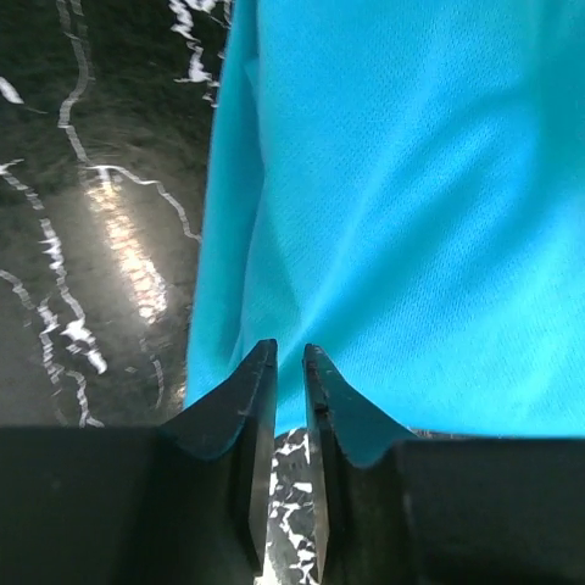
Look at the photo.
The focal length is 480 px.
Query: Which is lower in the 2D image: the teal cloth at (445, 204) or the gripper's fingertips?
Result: The gripper's fingertips are lower in the 2D image.
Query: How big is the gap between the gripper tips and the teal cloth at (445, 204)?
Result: About 7.5 cm straight-line.
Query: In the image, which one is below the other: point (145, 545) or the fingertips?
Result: Point (145, 545) appears below the fingertips in the image.
